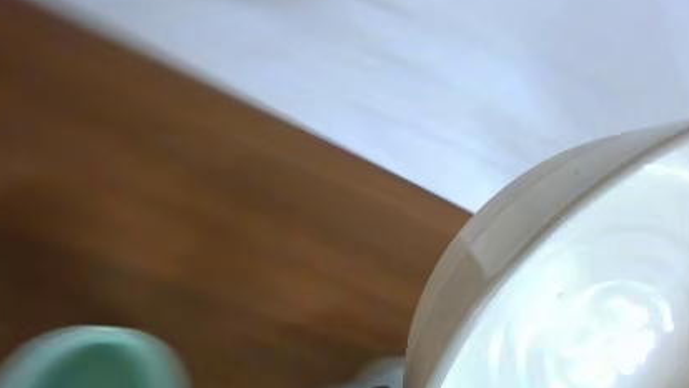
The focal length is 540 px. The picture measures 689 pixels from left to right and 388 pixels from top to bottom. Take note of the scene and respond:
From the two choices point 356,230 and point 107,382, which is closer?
point 107,382

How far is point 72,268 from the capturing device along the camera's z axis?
0.37 m

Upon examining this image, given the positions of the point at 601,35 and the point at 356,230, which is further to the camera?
the point at 356,230

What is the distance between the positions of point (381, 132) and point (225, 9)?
0.16 metres

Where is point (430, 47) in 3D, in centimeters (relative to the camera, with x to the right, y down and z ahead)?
(6.8, -11.4, 42.5)

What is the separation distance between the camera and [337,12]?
17.01 inches

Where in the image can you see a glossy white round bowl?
(674,322)

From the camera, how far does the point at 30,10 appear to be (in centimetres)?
40.8

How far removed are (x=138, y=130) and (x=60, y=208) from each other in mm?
75

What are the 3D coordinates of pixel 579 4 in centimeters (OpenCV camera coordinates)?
(16.9, -13.6, 37.6)

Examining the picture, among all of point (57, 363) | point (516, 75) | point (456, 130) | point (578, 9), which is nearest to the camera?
point (57, 363)

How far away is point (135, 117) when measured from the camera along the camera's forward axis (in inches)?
16.27

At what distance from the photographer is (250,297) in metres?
0.41

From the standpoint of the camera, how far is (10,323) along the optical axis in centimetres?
34.9

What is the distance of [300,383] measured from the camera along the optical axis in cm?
40.1

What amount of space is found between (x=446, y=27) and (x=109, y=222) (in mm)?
279

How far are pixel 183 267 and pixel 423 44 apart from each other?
0.24 meters

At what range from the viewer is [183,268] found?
1.297ft
